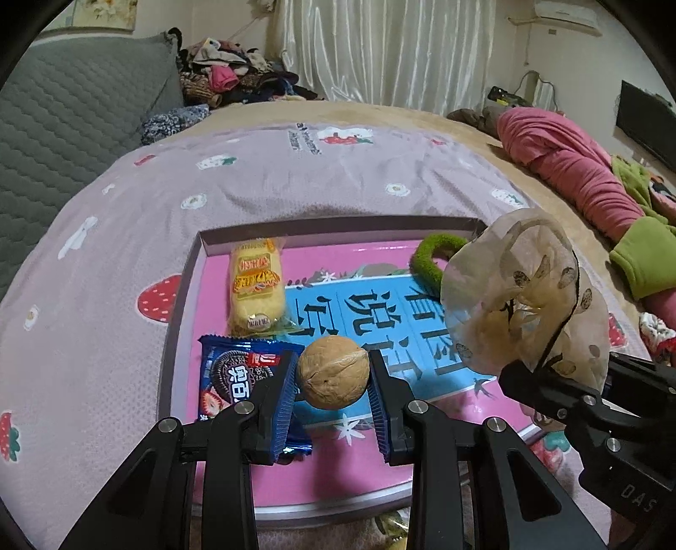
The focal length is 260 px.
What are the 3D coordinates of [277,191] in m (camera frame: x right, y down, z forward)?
(-0.070, -0.123, 0.306)

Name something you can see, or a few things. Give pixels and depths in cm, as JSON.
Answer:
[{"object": "lilac strawberry-print blanket", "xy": [253, 178], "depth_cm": 33.5}, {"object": "pink tray", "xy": [338, 470], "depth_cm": 12.5}, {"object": "blue card", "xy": [380, 313], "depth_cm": 20.2}, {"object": "blue Oreo packet", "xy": [236, 377], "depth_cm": 13.6}, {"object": "brown walnut", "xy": [332, 372], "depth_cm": 9.9}, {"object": "yellow cake packet", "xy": [255, 292], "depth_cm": 17.5}]

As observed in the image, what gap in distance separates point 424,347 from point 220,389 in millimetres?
141

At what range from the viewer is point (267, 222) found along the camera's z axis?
0.747 feet

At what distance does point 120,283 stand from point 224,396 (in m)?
0.183

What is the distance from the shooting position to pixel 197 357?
16.4cm

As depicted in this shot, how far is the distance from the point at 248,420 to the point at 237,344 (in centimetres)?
8.5

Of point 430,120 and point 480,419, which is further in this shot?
point 430,120

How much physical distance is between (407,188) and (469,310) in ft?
0.911

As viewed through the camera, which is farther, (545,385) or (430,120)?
(430,120)

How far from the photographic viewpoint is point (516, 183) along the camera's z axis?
0.480m

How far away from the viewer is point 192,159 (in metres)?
0.397

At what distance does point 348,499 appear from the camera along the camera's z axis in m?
0.112

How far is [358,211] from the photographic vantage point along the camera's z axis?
279mm

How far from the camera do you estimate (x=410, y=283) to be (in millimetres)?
225

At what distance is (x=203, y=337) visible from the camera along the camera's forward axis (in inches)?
6.00

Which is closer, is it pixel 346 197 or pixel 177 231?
pixel 177 231

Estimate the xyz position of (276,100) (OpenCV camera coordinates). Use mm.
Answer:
(-343, -1139, 1242)
